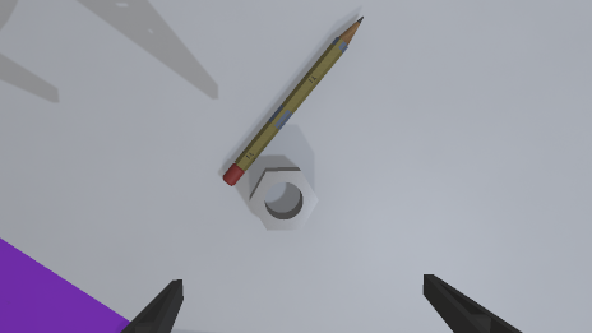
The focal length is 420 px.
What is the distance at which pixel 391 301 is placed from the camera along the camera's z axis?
0.26 m

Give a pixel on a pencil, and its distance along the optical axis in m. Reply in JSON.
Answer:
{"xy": [290, 105], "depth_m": 0.228}

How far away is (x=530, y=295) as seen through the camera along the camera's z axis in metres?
0.26

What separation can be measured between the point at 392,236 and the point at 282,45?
0.412ft

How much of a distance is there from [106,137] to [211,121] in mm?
58

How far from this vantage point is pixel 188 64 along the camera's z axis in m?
0.23

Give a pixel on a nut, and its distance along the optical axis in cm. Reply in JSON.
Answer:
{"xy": [286, 217], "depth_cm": 23.0}

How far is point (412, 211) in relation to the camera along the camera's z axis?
25.0 cm

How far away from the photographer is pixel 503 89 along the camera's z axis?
0.808ft

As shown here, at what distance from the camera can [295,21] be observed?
0.23 meters

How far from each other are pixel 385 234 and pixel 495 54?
0.12 m

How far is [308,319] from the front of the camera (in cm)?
25.2

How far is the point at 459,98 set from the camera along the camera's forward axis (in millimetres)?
245

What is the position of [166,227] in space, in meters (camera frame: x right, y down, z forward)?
(-0.074, 0.035, 0.237)

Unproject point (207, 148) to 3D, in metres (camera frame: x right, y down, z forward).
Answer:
(-0.050, -0.010, 0.234)
